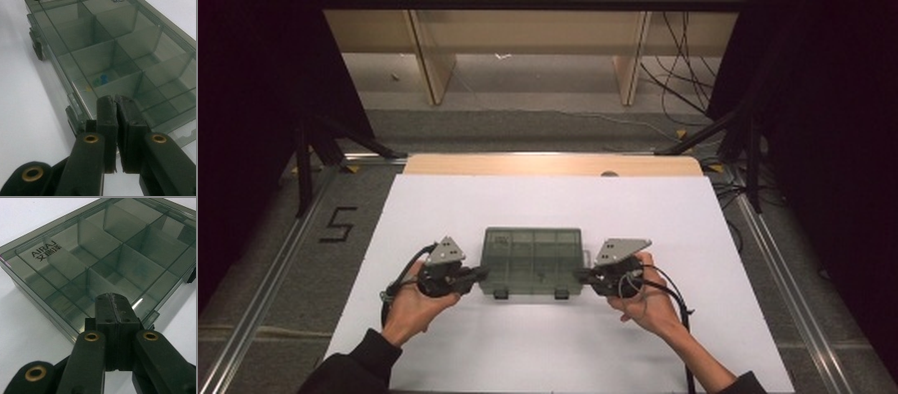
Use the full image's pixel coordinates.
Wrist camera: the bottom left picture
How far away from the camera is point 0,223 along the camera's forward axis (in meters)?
0.248

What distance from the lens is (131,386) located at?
0.140 m

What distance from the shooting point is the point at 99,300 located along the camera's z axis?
106mm

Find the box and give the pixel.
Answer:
(105, 250)

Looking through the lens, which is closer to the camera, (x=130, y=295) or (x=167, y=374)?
(x=167, y=374)

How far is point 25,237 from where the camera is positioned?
16.9 cm

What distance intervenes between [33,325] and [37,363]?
0.365 ft

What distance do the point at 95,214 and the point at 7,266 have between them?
126 mm

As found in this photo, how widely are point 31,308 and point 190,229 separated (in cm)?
20.7

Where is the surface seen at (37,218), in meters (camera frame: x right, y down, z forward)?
(-0.090, -0.116, 0.263)

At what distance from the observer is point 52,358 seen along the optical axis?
0.485ft

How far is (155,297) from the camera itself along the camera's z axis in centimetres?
14.4

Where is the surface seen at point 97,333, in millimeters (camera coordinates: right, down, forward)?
(0, 15, 73)

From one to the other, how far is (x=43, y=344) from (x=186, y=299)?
0.156 meters

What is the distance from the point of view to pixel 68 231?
0.203 metres

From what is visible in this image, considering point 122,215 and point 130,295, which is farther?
point 122,215

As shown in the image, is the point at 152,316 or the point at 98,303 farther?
the point at 152,316

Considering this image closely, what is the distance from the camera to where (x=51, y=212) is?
0.276m
